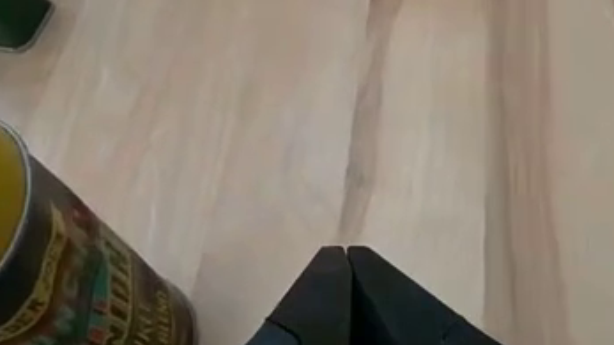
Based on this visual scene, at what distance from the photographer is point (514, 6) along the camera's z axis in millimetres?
232

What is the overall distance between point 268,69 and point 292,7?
3.5 cm

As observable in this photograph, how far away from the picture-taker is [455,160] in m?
0.202

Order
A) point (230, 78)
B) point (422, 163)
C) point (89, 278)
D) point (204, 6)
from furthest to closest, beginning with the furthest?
point (204, 6) → point (230, 78) → point (422, 163) → point (89, 278)

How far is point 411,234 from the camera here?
0.191 meters

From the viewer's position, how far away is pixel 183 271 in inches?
7.74

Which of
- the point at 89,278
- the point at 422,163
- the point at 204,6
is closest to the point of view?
the point at 89,278

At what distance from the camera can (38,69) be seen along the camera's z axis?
0.258 metres

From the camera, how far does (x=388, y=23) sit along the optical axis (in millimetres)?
238

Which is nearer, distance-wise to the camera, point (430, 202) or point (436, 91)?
point (430, 202)

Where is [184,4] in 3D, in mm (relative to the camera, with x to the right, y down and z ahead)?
(-57, -78, 263)

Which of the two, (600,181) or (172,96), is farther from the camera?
(172,96)

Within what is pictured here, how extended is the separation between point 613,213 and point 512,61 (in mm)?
68

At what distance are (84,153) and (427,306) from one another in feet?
0.615

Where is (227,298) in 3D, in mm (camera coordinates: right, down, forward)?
(-27, 42, 189)

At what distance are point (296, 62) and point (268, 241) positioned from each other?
7.9 cm

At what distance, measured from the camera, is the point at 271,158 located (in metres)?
0.214

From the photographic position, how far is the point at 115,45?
0.257 metres

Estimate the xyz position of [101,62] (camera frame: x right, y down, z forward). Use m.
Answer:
(-0.092, -0.049, 0.253)

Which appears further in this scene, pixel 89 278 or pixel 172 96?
pixel 172 96

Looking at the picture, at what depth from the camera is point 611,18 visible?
22.1 centimetres

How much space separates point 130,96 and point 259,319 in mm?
114
